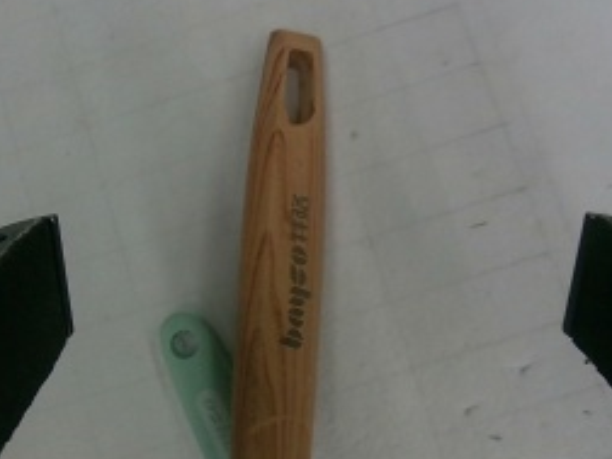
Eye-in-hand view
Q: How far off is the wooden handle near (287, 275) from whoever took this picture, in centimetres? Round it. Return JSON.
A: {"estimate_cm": 13}
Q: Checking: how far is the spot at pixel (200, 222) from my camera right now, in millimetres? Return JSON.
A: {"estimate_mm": 152}
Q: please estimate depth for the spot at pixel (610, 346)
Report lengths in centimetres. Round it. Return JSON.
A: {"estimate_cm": 9}
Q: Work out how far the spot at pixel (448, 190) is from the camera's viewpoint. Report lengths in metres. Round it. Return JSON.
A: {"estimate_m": 0.15}
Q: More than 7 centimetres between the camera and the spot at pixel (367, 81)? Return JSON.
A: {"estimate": true}
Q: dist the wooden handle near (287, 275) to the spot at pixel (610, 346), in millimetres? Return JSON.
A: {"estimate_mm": 70}
